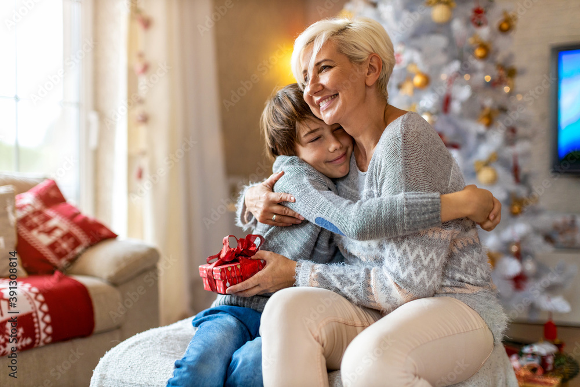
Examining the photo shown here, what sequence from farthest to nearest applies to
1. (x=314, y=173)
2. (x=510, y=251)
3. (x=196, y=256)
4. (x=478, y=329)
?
1. (x=196, y=256)
2. (x=510, y=251)
3. (x=314, y=173)
4. (x=478, y=329)

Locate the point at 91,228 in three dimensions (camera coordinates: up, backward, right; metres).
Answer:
(-0.17, -2.28, -0.97)

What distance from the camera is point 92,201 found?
121 inches

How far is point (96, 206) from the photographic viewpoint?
310cm

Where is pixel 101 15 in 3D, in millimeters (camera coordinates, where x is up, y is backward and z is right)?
(1163, -3037, -1229)

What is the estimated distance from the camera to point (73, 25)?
2.99m

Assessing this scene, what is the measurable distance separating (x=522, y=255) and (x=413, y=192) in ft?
6.14

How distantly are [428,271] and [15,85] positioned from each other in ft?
8.73

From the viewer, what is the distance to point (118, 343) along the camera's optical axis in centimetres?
206

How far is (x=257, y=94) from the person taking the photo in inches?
154

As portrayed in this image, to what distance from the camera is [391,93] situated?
273cm

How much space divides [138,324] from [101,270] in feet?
1.00

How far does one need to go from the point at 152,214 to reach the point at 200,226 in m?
0.39

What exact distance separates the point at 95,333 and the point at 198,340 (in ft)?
3.47

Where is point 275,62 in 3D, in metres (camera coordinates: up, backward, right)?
(1.13, -4.01, -0.13)

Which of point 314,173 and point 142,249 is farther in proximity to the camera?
point 142,249

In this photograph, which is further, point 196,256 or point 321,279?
point 196,256

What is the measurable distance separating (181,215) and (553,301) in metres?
2.22

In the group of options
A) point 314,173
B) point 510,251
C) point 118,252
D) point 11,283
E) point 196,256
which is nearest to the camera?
point 314,173

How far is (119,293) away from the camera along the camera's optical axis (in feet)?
6.77

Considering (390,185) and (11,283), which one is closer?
(390,185)

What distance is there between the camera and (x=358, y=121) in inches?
49.6

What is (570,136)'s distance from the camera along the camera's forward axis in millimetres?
3232
